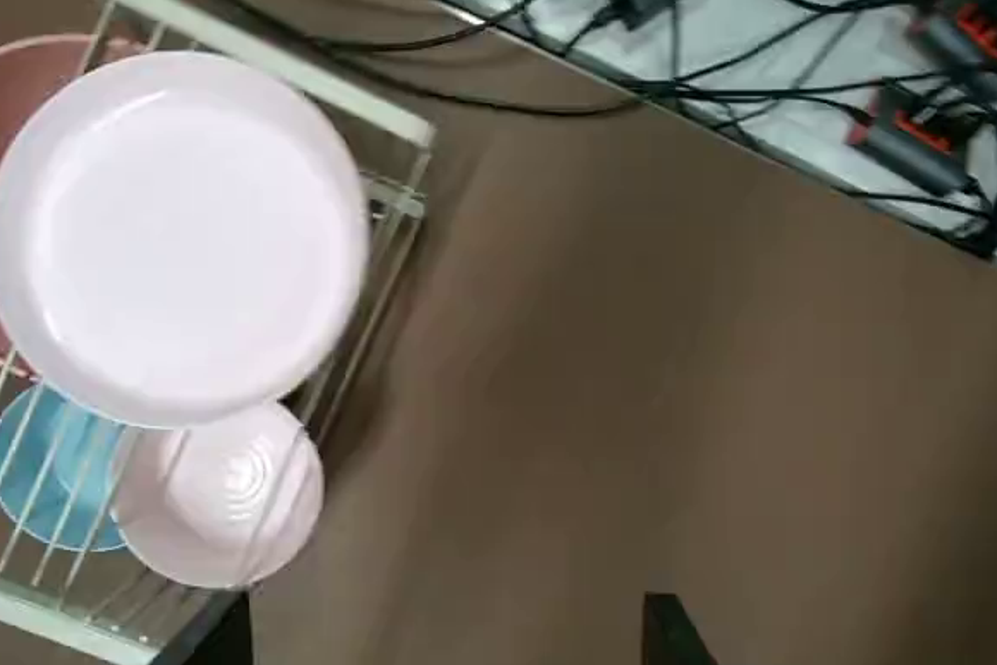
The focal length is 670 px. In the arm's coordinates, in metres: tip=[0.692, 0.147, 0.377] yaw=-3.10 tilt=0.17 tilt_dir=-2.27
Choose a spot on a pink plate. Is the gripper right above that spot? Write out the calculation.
Pink plate: at (224, 488)
Spot straight below the gripper: (427, 452)
Error right in the picture ~ -0.128 m
Error up in the picture ~ -0.012 m
Picture right, in the arm's axes = (cos(yaw), sin(yaw)) = (cos(-3.10), sin(-3.10)) = (-0.999, -0.042)
Picture up, in the arm's axes = (-sin(yaw), cos(yaw)) = (0.042, -0.999)
Move = error right * picture right + error up * picture up = -0.128 * (-0.999, -0.042) + (-0.012) * (0.042, -0.999) = (0.127, 0.017) m
Goal = tip + move = (0.692, 0.147) + (0.127, 0.017) = (0.819, 0.164) m
Length of the move = sqrt(0.127**2 + 0.017**2) = 0.128 m
Lined up (within 0.02 m)? 0.128 >= 0.02, so no
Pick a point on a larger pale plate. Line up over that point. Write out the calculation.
Larger pale plate: at (174, 243)
Spot straight below the gripper: (427, 452)
Error right in the picture ~ -0.131 m
Error up in the picture ~ 0.125 m
Picture right, in the arm's axes = (cos(yaw), sin(yaw)) = (cos(-3.10), sin(-3.10)) = (-0.999, -0.042)
Picture up, in the arm's axes = (-sin(yaw), cos(yaw)) = (0.042, -0.999)
Move = error right * picture right + error up * picture up = -0.131 * (-0.999, -0.042) + 0.125 * (0.042, -0.999) = (0.136, -0.119) m
Goal = tip + move = (0.692, 0.147) + (0.136, -0.119) = (0.828, 0.028) m
Length of the move = sqrt(0.136**2 + (-0.119)**2) = 0.181 m
Lined up to begin with (within 0.02 m)? 0.181 >= 0.02, so no
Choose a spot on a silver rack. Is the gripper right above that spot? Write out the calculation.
Silver rack: at (384, 224)
Spot straight below the gripper: (427, 452)
Error right in the picture ~ -0.034 m
Error up in the picture ~ 0.178 m
Picture right, in the arm's axes = (cos(yaw), sin(yaw)) = (cos(-3.10), sin(-3.10)) = (-0.999, -0.042)
Picture up, in the arm's axes = (-sin(yaw), cos(yaw)) = (0.042, -0.999)
Move = error right * picture right + error up * picture up = -0.034 * (-0.999, -0.042) + 0.178 * (0.042, -0.999) = (0.041, -0.176) m
Goal = tip + move = (0.692, 0.147) + (0.041, -0.176) = (0.733, -0.029) m
Length of the move = sqrt(0.041**2 + (-0.176)**2) = 0.181 m
Lined up (within 0.02 m)? 0.181 >= 0.02, so no
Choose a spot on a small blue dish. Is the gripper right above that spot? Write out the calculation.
Small blue dish: at (48, 464)
Spot straight below the gripper: (427, 452)
Error right in the picture ~ -0.241 m
Error up in the picture ~ 0.002 m
Picture right, in the arm's axes = (cos(yaw), sin(yaw)) = (cos(-3.10), sin(-3.10)) = (-0.999, -0.042)
Picture up, in the arm's axes = (-sin(yaw), cos(yaw)) = (0.042, -0.999)
Move = error right * picture right + error up * picture up = -0.241 * (-0.999, -0.042) + 0.002 * (0.042, -0.999) = (0.241, 0.008) m
Goal = tip + move = (0.692, 0.147) + (0.241, 0.008) = (0.933, 0.155) m
Length of the move = sqrt(0.241**2 + 0.008**2) = 0.241 m
Lined up (within 0.02 m)? 0.241 >= 0.02, so no
